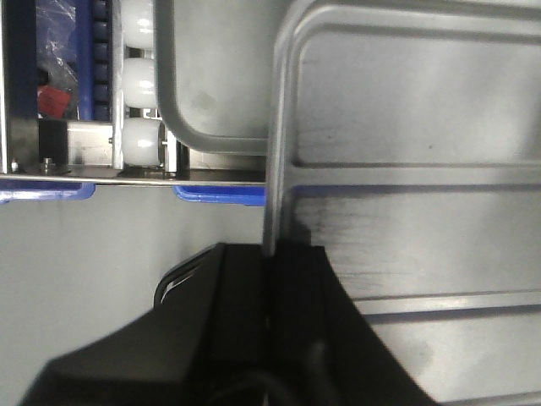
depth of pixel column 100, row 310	40.3 in
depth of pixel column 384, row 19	4.9 in
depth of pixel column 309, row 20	4.7 in
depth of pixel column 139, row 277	40.5 in
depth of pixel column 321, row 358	2.8 in
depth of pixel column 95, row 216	39.2 in
